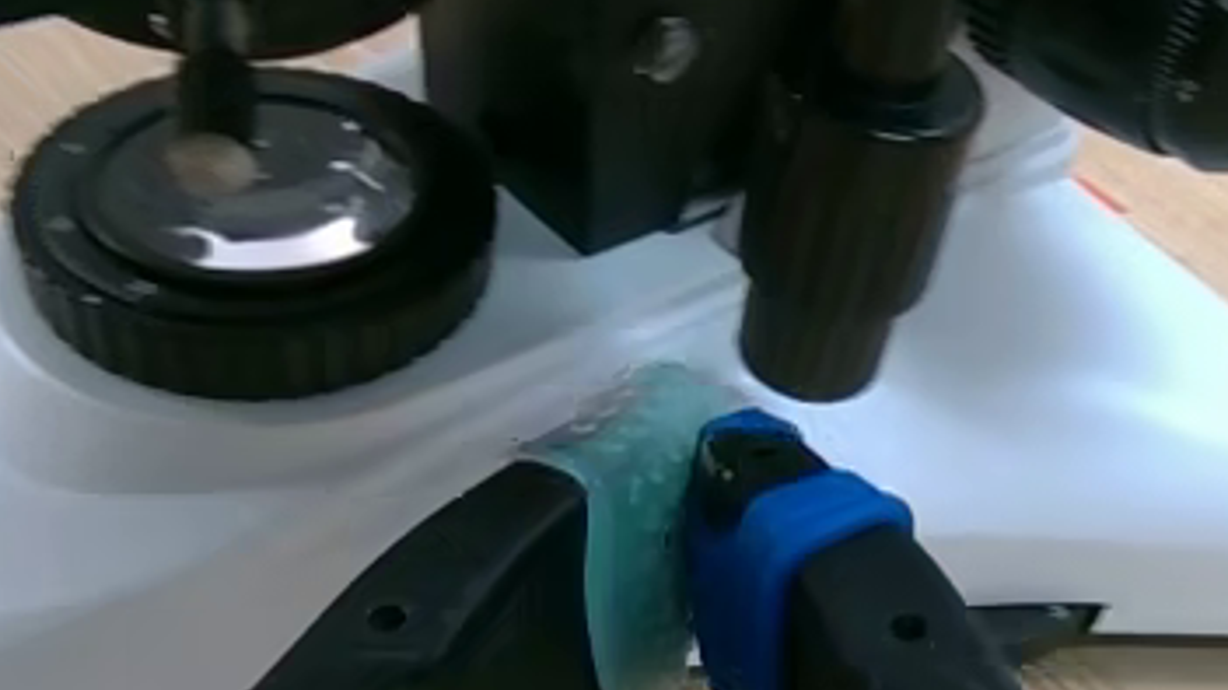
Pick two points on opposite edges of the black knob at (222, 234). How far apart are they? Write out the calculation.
Physical span: about 6.2 cm
Edges: (12, 234), (491, 234)
Span in pixels = 491 - 12 = 479 px
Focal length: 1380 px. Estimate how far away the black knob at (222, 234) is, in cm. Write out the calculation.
Depth = focal length * physical span / span in pixels = 1380 * 6.2 / 479 = 17.9 cm
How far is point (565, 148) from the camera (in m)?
0.201
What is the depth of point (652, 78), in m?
0.196
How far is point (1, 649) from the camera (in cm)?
16.8
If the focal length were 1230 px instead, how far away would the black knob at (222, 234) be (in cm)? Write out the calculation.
Depth = focal length * physical span / span in pixels = 1230 * 6.2 / 479 = 15.9 cm
